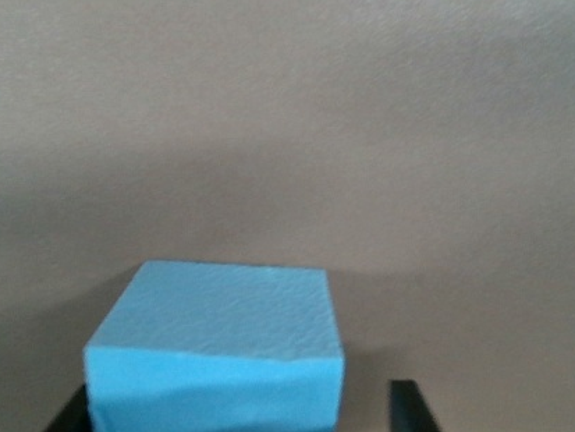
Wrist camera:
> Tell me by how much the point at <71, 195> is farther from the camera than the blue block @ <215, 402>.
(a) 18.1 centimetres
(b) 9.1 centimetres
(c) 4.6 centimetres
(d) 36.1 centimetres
c
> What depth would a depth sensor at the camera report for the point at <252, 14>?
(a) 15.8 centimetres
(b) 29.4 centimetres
a
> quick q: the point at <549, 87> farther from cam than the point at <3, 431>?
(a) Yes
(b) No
b
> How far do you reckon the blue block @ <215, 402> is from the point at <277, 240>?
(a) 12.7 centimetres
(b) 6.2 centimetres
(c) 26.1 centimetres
b
